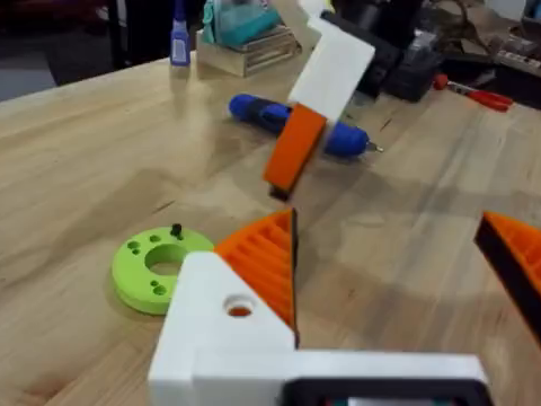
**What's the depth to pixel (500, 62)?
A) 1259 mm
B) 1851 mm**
A)

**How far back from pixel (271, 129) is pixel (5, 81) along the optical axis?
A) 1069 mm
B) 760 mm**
B)

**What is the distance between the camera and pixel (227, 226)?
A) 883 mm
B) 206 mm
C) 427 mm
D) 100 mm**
C)

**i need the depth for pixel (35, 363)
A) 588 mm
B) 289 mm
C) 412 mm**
B)

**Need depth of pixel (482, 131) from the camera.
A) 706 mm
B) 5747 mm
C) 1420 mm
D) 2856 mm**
A)

